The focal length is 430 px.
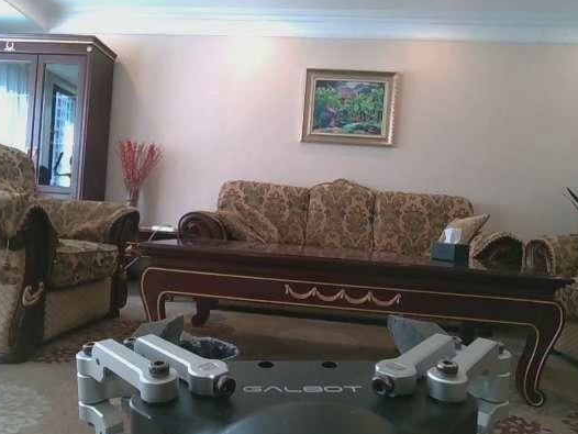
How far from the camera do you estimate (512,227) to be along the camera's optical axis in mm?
3628

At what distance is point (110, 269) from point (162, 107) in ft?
7.023

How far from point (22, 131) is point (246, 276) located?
298.9 centimetres

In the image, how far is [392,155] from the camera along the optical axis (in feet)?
12.321

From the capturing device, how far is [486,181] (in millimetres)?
3689

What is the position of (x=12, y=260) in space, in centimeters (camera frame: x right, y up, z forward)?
(-102.4, -16.3, 153.0)

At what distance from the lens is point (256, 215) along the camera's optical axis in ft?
10.003

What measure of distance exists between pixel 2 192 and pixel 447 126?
130.87 inches

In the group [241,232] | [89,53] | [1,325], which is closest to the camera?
[1,325]

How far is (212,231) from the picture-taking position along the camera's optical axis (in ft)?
9.571

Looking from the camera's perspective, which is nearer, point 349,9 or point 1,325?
point 1,325

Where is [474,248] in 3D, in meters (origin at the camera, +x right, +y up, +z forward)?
(1.184, -0.206, 2.816)

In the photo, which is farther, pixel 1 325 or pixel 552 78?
pixel 552 78

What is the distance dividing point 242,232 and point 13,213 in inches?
64.64

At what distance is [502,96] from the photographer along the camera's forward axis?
3703 millimetres

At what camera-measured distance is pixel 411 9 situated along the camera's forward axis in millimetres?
3704

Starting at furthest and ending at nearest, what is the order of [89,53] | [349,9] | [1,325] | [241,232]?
[349,9] → [89,53] → [241,232] → [1,325]

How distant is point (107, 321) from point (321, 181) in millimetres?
2140

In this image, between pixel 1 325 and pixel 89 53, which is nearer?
pixel 1 325

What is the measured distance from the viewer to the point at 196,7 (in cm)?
384.4

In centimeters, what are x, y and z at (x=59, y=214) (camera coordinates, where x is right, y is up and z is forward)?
(-132.2, 1.3, 240.7)

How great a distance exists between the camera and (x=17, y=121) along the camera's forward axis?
3.594m

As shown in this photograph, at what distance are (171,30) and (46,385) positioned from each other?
3.365m
